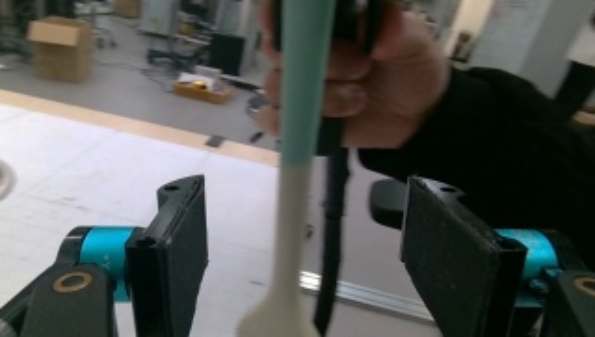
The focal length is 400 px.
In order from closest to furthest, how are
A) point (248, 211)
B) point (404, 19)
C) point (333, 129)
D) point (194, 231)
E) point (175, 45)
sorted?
point (194, 231)
point (404, 19)
point (333, 129)
point (248, 211)
point (175, 45)

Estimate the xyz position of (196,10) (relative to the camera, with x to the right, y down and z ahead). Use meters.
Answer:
(-0.987, -1.530, 3.890)

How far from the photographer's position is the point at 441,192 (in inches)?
3.70

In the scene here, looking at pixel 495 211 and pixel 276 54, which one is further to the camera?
pixel 495 211

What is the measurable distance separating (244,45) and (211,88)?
76.8 centimetres

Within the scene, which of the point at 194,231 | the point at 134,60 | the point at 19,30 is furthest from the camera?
the point at 134,60

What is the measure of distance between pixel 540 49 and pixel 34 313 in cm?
454.5

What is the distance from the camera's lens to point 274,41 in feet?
0.583

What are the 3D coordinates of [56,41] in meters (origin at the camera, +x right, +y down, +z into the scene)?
(-1.552, -0.817, 2.497)

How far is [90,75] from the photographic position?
2.902m

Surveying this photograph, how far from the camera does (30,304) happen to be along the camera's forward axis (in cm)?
5.9

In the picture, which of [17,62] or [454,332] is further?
[17,62]

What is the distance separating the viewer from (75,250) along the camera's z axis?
0.256 ft

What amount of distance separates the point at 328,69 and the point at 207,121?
2.455 meters

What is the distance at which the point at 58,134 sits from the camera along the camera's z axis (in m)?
0.467

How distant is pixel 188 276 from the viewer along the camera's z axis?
0.087m

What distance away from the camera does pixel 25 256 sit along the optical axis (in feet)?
0.896

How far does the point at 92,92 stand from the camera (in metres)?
2.574

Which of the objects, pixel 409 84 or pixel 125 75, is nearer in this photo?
pixel 409 84

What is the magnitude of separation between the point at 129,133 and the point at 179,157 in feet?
0.299

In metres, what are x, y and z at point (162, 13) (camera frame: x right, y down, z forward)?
(-1.387, -1.582, 4.086)

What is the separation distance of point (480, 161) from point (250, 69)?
3.834m

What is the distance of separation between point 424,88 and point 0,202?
0.344 metres
